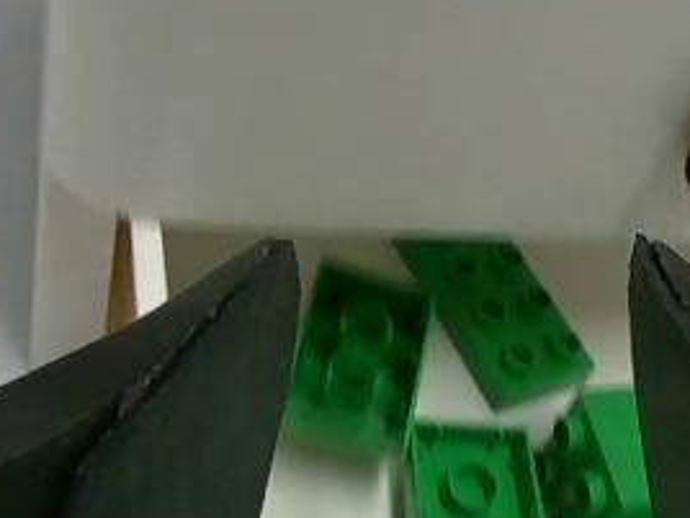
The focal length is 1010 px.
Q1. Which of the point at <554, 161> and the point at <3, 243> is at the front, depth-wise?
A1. point at <554, 161>

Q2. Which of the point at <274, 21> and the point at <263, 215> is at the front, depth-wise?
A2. point at <274, 21>

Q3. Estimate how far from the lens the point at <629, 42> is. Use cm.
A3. 18.5

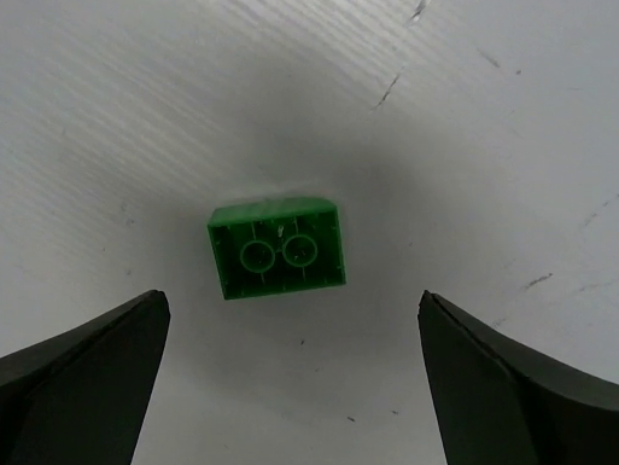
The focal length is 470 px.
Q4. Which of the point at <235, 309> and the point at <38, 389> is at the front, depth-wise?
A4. point at <38, 389>

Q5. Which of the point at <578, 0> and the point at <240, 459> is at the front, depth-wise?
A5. point at <578, 0>

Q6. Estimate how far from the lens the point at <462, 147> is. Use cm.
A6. 18.6

